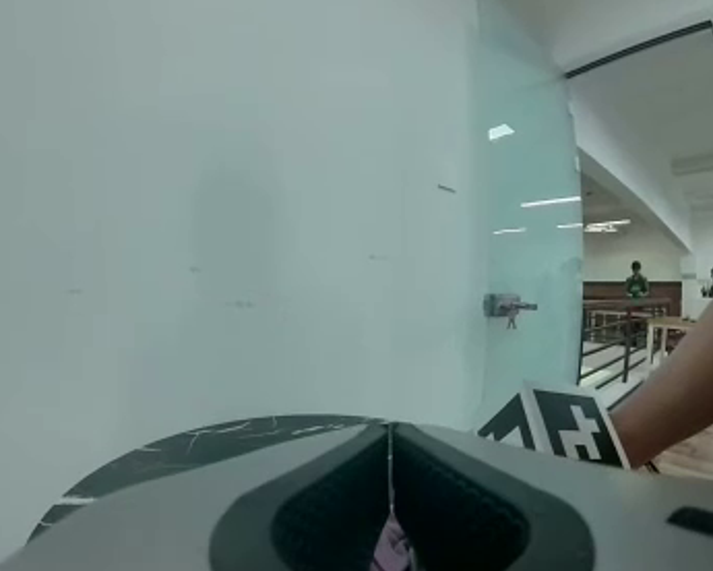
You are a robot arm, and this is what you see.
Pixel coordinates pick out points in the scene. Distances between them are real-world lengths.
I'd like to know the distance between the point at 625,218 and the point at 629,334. About 163.1 centimeters.
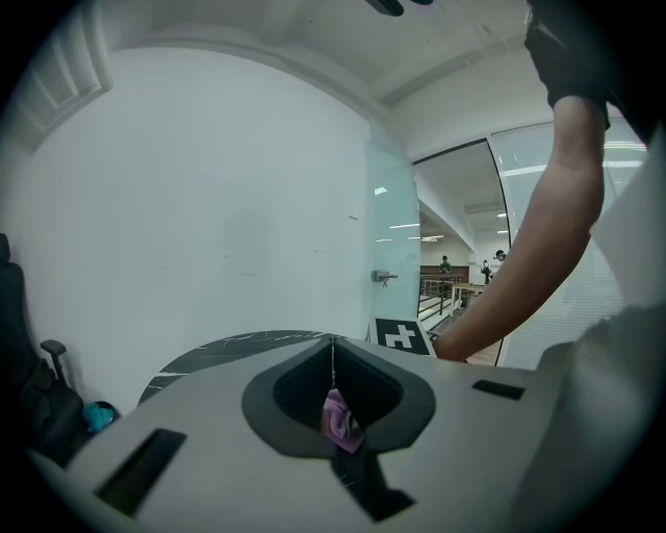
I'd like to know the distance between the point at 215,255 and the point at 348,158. About 106.9 centimeters.
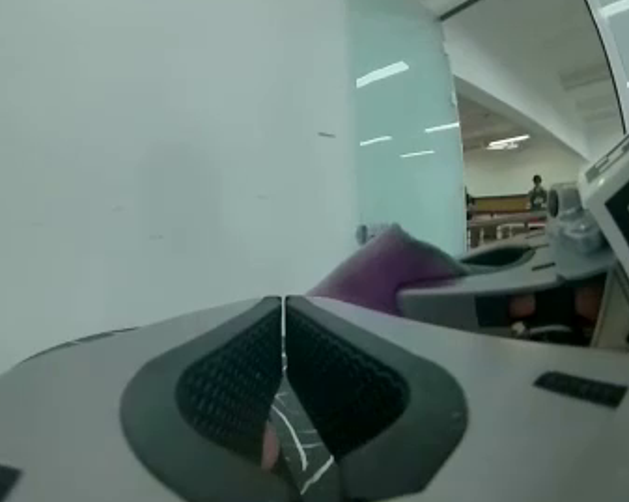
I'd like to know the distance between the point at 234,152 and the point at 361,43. About 81.7 centimeters.
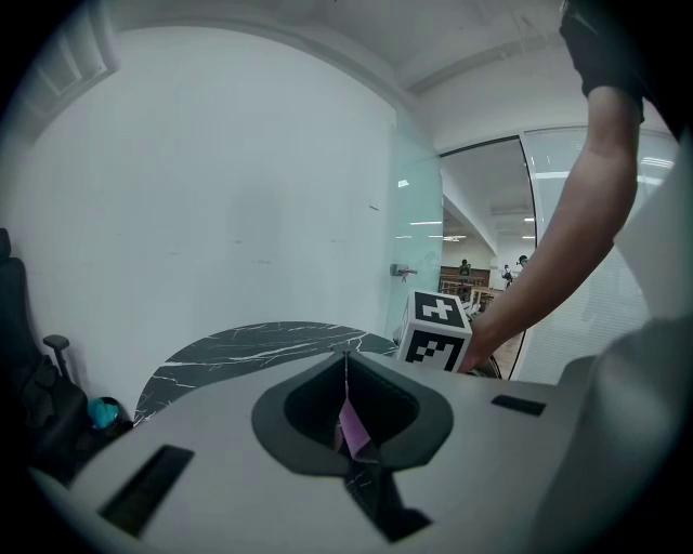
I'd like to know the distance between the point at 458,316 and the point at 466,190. About 346.1 centimeters.
